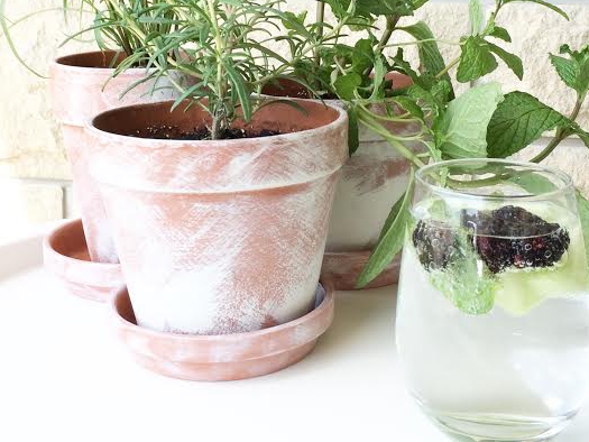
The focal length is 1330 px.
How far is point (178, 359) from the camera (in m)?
0.716
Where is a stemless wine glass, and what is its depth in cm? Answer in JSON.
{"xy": [495, 301], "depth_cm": 63.8}
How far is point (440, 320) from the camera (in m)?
0.652
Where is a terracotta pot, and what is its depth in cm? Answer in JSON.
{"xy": [220, 213], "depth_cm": 69.2}
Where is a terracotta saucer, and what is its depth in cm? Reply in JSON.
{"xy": [223, 346], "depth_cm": 71.0}
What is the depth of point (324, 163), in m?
0.709
